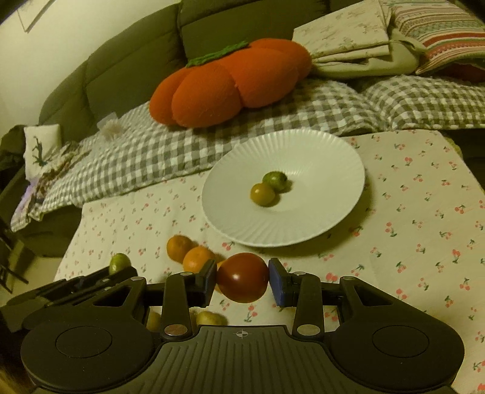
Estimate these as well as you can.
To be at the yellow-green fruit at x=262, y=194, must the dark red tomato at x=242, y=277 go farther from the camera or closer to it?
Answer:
farther
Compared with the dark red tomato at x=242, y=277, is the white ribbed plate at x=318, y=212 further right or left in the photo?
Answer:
right
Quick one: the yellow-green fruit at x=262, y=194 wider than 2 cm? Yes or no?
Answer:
Yes.
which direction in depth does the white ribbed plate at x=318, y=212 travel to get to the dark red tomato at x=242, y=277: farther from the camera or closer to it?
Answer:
closer
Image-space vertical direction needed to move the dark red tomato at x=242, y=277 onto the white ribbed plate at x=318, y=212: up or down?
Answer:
up
